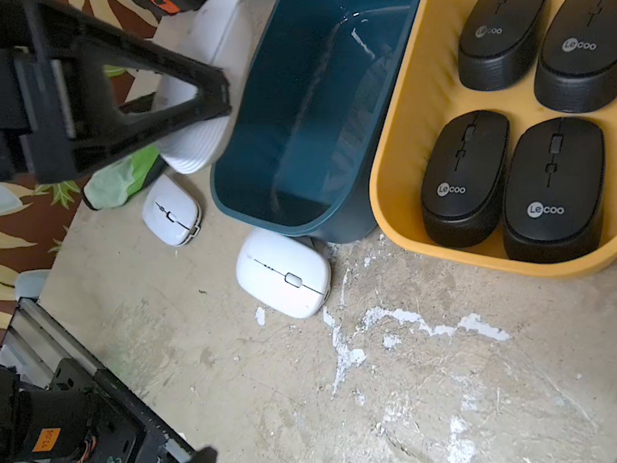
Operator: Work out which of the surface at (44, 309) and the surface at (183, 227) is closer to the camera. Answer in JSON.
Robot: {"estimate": "surface at (183, 227)"}
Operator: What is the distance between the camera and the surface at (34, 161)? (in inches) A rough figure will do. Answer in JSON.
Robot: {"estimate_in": 8}
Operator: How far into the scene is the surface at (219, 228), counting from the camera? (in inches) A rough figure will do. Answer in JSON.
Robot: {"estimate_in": 19}
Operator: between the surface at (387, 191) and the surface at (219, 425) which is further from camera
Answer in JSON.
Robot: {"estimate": "surface at (219, 425)"}
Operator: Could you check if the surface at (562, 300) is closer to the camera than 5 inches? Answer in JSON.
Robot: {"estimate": false}
